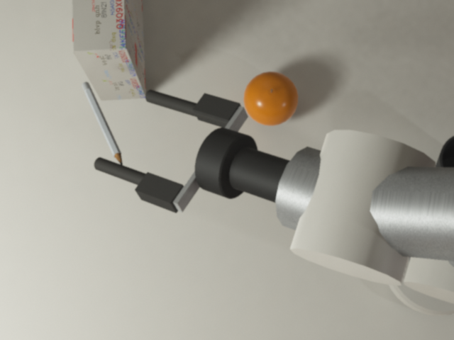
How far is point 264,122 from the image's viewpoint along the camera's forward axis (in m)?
1.209

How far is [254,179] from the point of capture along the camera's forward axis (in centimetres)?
90.2

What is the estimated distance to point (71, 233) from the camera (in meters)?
1.226

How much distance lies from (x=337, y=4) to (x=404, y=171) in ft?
1.695

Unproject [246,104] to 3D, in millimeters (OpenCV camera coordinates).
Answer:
(25, -84, 1208)

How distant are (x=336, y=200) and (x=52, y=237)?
0.522 meters

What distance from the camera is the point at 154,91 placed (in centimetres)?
103.1

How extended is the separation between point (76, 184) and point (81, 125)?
0.263ft

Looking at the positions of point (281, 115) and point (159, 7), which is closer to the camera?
point (281, 115)

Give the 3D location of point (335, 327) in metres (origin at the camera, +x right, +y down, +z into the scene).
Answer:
(0.138, 0.201, 1.195)

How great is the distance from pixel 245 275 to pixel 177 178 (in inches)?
6.15

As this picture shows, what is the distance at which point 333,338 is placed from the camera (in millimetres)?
1193

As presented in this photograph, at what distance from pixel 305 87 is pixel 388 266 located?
1.603 feet

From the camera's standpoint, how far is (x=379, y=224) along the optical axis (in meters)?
0.806

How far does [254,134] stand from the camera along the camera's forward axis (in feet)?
4.088

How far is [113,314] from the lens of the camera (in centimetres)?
120.4

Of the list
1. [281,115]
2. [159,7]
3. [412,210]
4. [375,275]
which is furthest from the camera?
[159,7]

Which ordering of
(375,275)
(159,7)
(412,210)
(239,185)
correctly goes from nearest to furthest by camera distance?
1. (412,210)
2. (375,275)
3. (239,185)
4. (159,7)

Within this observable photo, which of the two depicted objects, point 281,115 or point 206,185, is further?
point 281,115

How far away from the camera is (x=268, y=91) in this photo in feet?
3.903

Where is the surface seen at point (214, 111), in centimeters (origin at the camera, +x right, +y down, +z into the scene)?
(-1.3, -6.1, 98.1)

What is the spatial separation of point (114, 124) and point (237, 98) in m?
0.168
